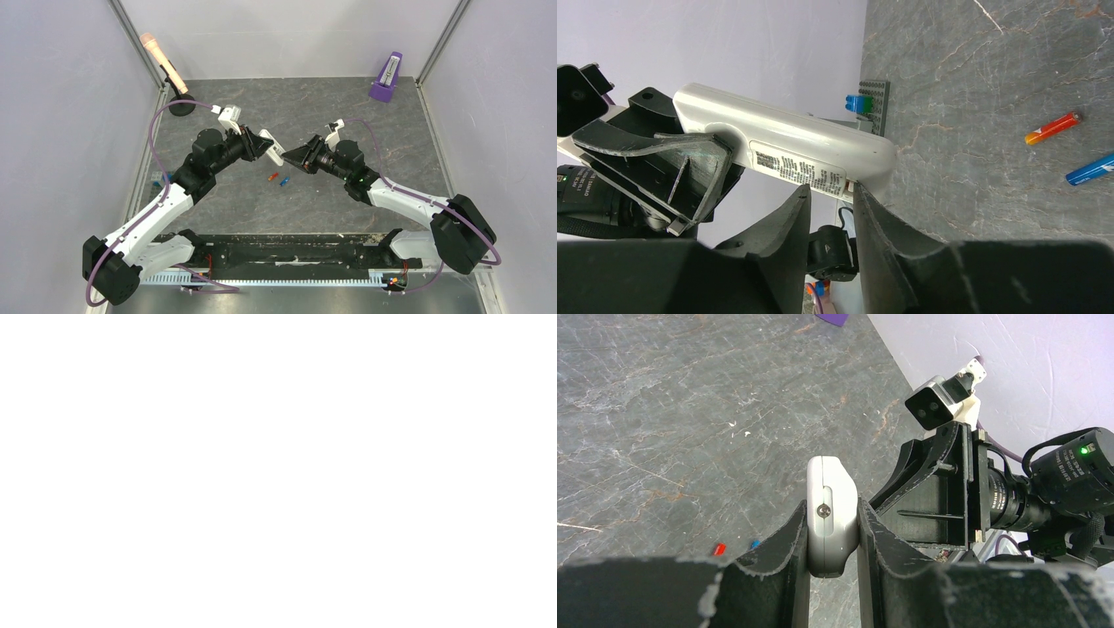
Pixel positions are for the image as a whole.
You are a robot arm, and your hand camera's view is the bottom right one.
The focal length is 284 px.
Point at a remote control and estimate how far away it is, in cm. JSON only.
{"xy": [831, 491], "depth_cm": 11.0}
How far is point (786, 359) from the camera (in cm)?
52.9
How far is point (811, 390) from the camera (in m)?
0.54
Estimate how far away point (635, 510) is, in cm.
30.9
